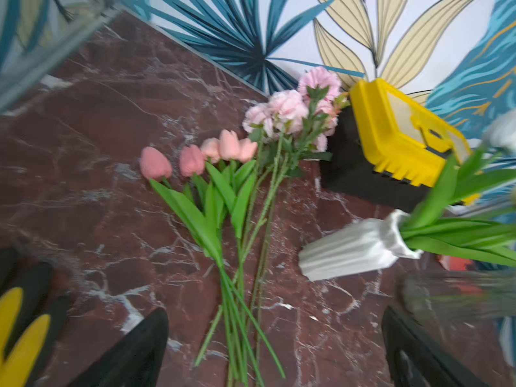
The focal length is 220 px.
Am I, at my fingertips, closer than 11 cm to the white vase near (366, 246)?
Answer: no
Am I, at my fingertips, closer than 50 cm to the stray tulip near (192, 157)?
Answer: yes
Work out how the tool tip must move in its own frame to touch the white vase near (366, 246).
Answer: 11.1 cm right, 8.4 cm down, 14.3 cm forward
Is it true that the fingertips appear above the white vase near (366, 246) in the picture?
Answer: no
